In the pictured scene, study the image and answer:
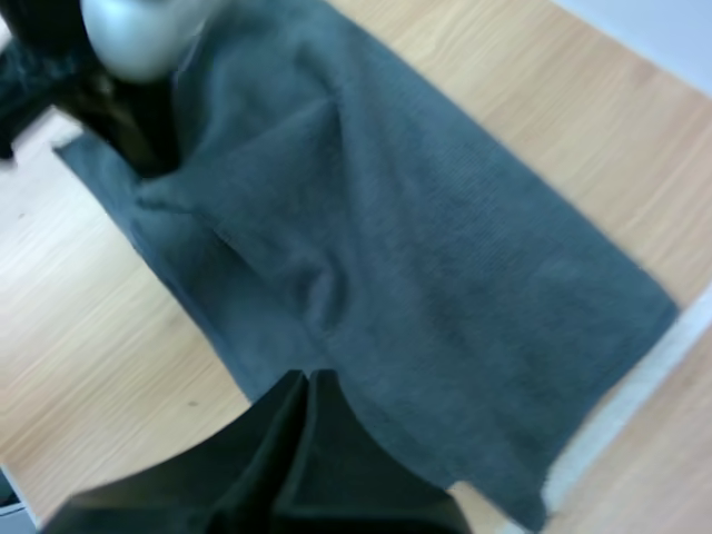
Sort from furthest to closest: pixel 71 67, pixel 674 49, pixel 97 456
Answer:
pixel 674 49 → pixel 97 456 → pixel 71 67

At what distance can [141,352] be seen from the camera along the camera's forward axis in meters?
0.240

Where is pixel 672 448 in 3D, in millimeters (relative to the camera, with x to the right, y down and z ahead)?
(145, 83, 199)

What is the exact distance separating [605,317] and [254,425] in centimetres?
19.4

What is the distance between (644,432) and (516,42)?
0.231 metres

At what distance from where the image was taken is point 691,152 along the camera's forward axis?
9.25 inches

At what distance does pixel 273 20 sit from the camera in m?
0.283

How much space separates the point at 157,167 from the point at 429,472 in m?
0.223

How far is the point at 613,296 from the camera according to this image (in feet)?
0.708

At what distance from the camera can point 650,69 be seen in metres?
0.250

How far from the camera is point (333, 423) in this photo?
8.5 centimetres

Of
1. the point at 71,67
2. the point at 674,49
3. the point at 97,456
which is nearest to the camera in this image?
the point at 71,67

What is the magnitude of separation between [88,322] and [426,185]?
0.211 meters

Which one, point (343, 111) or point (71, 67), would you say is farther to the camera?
point (343, 111)

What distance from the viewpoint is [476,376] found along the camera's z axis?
218 mm

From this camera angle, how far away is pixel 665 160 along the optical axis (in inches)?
9.27

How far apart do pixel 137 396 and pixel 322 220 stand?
14.0 cm

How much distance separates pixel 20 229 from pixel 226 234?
0.460 feet

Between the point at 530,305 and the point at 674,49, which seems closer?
the point at 530,305

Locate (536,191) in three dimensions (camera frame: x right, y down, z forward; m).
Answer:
(0.097, -0.044, 0.238)

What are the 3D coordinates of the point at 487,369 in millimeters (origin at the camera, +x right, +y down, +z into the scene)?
(64, 50, 218)

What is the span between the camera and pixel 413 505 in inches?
2.06

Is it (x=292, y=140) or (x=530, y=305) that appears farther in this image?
(x=292, y=140)
